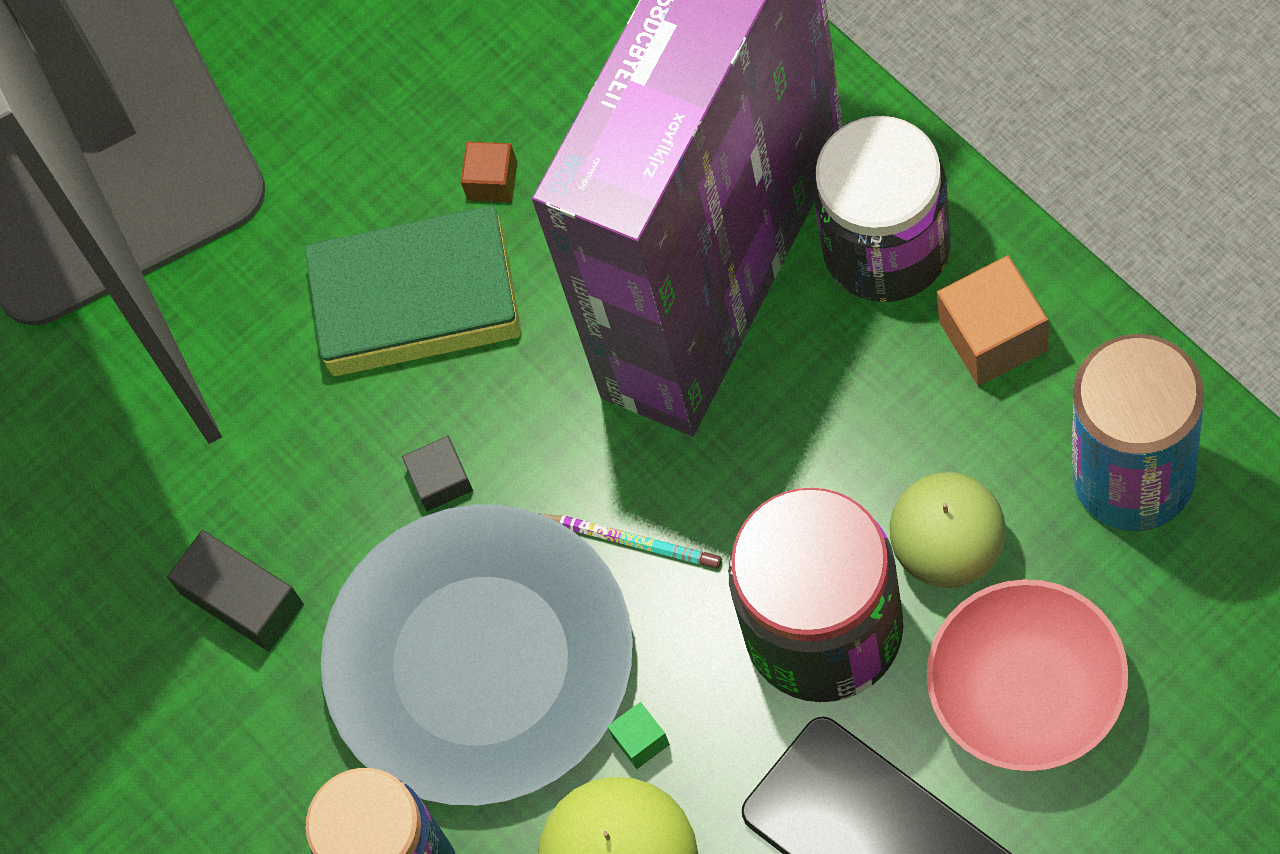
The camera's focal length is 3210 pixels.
Input: Estimate how far from the lens point 661,397 is. [feet] A rough figure will do. Return JSON.
Output: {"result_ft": 6}
Input: Has the can near 1136,431 got more than 2 ft of space between it and the camera? Return JSON.
Output: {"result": true}
Input: How far into the scene is the block near 993,320, counting from the camera? [feet] A rough figure will do. Return JSON.
Output: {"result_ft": 6}
Input: what depth is point 459,845 at
[feet] A rough figure will do. Return JSON.
Output: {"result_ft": 6}
Input: From where this photo was taken, how far away is the plate near 477,654? [feet] A rough figure will do. Return JSON.
Output: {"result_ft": 6}
Input: How far is point 661,397 located from the can near 1136,431? [feet] A rough figure will do. Return JSON.
Output: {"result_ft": 1}
Input: What depth would a depth sensor at the camera report for the sponge near 412,291? [feet] A rough figure will do. Return JSON.
Output: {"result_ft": 6}
Input: Give me the range from the camera to point 754,493. [feet] A rough figure will do. Return JSON.
Output: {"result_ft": 6}
